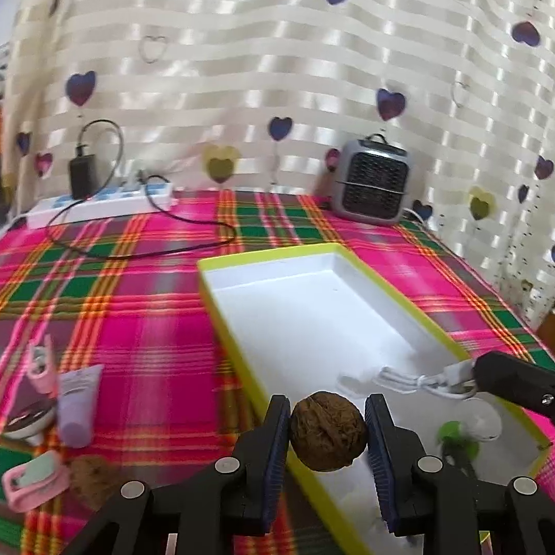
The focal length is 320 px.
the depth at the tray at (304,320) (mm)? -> Roughly 273 millimetres.
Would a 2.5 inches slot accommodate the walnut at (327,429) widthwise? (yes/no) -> yes
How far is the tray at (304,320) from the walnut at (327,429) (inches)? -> That's roughly 6.9 inches.
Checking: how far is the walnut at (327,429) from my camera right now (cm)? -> About 10.4 centimetres.
